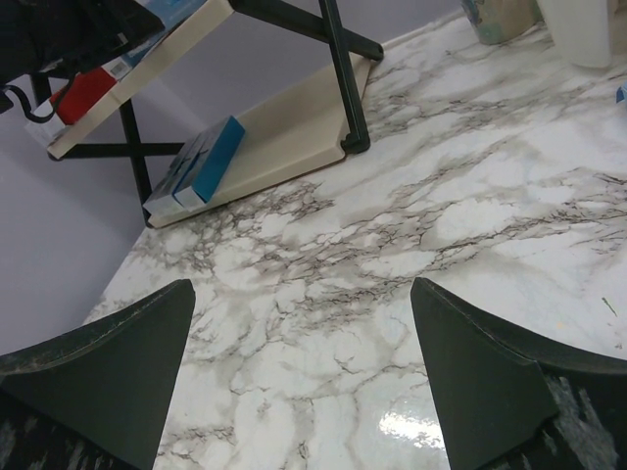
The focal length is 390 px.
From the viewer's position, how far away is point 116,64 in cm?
45.5

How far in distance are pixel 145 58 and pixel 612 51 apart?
459 mm

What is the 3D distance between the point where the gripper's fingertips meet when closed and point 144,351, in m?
0.061

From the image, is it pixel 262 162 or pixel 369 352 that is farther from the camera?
pixel 262 162

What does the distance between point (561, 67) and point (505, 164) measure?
0.405 ft

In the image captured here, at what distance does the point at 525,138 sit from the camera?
13.42 inches

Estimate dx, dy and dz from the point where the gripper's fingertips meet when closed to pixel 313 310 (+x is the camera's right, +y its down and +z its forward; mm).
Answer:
(4, 52, 227)

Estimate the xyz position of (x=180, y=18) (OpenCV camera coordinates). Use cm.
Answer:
(-14.5, -23.4, 40.6)

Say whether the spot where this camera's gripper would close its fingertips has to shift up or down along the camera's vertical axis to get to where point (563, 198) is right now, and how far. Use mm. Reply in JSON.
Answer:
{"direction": "up", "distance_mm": 49}

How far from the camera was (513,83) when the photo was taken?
1.289 feet

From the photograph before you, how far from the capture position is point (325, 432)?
292 mm

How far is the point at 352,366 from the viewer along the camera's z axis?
0.312m

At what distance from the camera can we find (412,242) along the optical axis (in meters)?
0.351

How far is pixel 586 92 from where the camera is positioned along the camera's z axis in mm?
330

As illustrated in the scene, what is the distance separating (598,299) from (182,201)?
22.48 inches

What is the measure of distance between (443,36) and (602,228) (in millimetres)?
399

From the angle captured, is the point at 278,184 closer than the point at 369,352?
No

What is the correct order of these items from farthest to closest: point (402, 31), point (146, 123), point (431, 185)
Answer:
point (146, 123) > point (402, 31) > point (431, 185)

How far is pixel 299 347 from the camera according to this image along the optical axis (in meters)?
0.359

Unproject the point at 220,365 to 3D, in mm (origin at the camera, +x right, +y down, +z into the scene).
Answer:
(-102, 138, 412)

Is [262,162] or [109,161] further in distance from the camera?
[109,161]

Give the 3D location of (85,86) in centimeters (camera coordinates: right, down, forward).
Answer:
(-33.0, -21.6, 54.5)

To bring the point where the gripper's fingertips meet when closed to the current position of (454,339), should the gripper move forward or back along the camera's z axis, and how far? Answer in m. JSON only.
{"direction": "back", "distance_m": 0.046}

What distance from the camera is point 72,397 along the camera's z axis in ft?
0.250

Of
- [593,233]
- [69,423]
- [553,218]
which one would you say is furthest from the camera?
[553,218]

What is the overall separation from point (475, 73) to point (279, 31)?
414 mm

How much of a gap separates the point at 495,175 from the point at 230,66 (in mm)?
664
